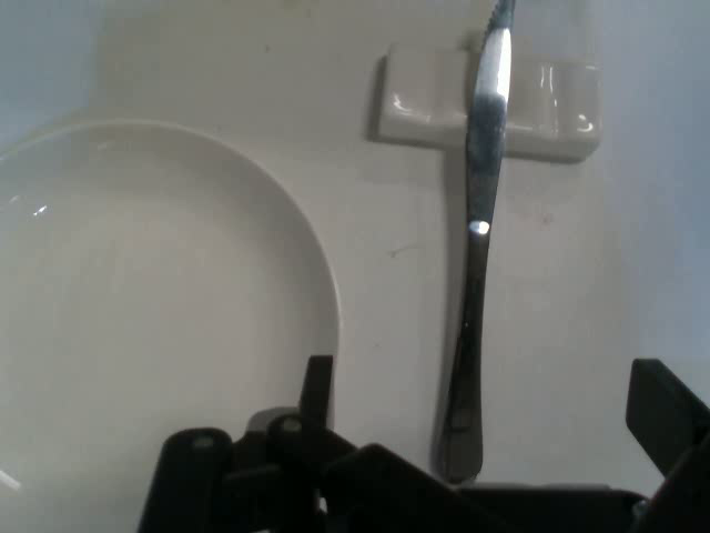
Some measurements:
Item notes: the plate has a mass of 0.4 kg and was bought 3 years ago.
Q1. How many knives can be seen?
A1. There is one knife.

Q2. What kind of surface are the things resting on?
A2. They are resting on a plain, light-coloured flat surface with a few faint marks.

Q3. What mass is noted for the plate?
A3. 0.4 kg

Q4. What's the range from the camera to the knife at [477, 255]?
A4. 311 mm

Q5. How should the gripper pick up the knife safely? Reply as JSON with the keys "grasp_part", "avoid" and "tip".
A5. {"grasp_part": "handle", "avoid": "serrated blade", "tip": "Close the jaws across the narrow handle and lift gently so it does not knock the white rest."}

